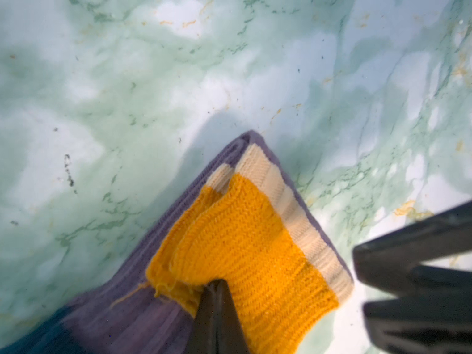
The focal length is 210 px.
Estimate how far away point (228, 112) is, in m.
0.102
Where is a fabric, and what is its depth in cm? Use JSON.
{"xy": [246, 237], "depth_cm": 8.7}
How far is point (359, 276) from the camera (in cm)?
7.6
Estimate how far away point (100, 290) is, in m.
0.087
